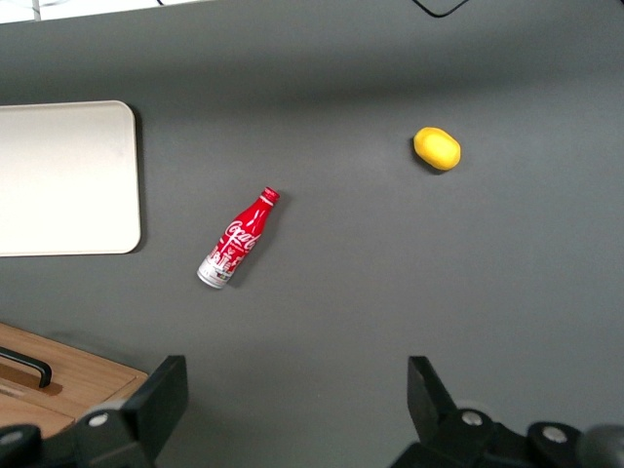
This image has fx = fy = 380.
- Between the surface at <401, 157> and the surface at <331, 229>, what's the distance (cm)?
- 17.6 centimeters
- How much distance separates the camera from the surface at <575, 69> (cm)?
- 63.9 centimeters
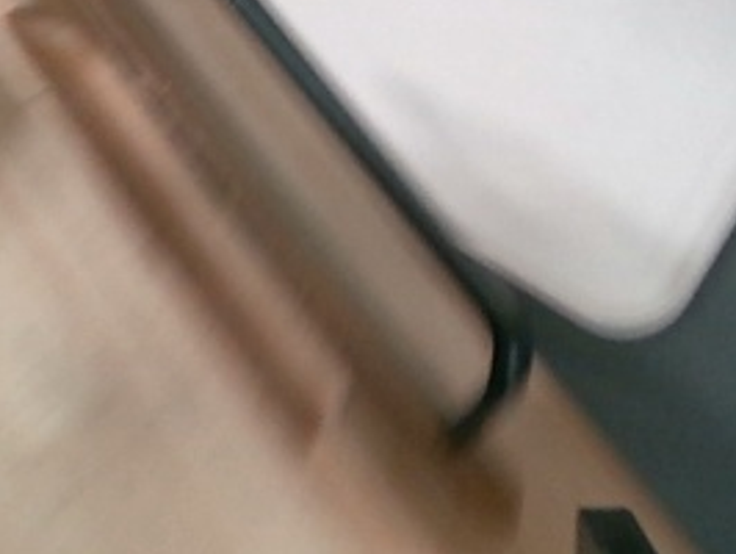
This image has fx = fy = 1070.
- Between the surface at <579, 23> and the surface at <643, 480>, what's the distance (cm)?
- 21.3 centimeters
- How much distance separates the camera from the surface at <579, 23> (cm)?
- 49.4 centimeters
